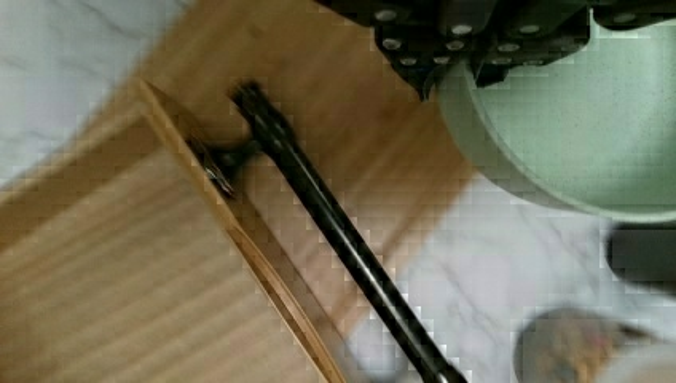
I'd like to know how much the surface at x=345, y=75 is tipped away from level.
2°
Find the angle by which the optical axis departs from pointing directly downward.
3°
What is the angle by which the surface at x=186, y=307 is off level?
0°
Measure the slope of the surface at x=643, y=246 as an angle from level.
72°
